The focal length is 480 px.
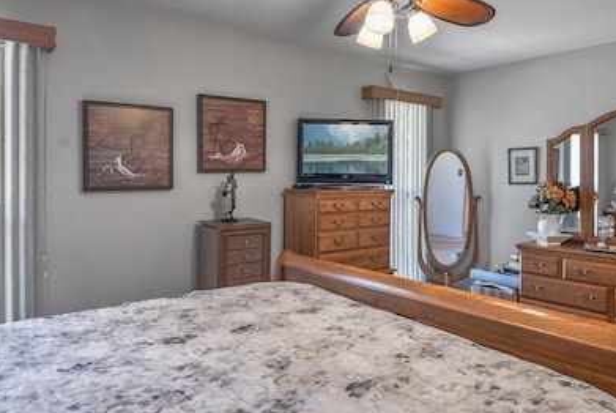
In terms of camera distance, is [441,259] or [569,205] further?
[441,259]

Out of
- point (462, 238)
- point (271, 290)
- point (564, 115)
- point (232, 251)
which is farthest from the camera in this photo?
point (462, 238)

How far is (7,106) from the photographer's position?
286 cm

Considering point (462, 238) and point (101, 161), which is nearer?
point (101, 161)

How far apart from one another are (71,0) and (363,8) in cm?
195

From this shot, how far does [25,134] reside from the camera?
290 cm

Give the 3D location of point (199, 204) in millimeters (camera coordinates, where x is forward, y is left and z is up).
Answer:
(3640, 794, 24)

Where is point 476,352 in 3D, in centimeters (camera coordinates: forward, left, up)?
(155, -56, -48)

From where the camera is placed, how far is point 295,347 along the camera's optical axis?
5.39ft

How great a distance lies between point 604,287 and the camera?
3.31 m

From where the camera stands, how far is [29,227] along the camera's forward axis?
115 inches

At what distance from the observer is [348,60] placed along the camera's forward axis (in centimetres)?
437

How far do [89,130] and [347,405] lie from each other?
2.61 metres

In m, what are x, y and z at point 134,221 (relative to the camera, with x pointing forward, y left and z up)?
(3.36, 1.16, -0.09)

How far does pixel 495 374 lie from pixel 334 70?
3.41m

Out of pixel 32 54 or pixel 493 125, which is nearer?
pixel 32 54

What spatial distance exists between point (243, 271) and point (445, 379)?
2254mm

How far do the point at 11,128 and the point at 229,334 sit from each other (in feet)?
6.54

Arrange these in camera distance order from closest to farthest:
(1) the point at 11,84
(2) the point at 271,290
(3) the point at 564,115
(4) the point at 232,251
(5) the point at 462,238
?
(2) the point at 271,290, (1) the point at 11,84, (4) the point at 232,251, (3) the point at 564,115, (5) the point at 462,238

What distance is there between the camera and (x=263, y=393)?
131 centimetres

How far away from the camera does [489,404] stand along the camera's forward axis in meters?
1.20

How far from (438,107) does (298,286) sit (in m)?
3.19

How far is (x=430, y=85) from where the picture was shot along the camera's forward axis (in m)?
4.91
